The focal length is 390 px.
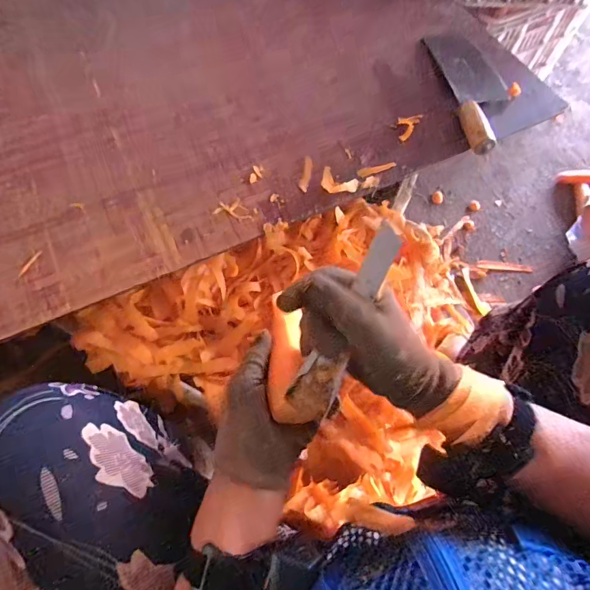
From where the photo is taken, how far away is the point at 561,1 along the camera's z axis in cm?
74.3

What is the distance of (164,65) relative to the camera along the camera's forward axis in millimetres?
608

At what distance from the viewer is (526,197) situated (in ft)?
3.040

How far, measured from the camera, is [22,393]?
35.9 centimetres

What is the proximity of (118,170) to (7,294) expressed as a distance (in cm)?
20.4

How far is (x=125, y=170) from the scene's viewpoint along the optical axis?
532 millimetres

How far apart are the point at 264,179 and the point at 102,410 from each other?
13.07 inches

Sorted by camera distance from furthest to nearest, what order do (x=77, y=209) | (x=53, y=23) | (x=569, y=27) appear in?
1. (x=569, y=27)
2. (x=53, y=23)
3. (x=77, y=209)

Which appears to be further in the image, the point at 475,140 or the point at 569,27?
the point at 569,27

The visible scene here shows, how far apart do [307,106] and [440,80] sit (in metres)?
0.214

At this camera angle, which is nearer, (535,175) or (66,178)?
(66,178)

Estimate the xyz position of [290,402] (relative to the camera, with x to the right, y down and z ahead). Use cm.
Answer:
(-0.3, 8.8, 32.7)

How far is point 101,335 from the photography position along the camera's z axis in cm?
51.6

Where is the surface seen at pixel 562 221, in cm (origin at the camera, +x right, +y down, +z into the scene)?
(65.0, -18.0, 91.7)

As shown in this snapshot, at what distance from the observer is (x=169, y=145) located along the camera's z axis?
0.544 m

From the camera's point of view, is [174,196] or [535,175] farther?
[535,175]

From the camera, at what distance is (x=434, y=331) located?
749 mm

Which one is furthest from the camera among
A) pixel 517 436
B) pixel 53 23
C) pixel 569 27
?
pixel 569 27

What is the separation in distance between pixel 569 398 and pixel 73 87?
76.4cm

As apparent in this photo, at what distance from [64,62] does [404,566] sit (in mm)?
778

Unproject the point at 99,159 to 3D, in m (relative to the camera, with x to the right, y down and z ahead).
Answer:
(-0.270, -0.189, 0.543)

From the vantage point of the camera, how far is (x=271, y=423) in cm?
34.1

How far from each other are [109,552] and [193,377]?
0.226m
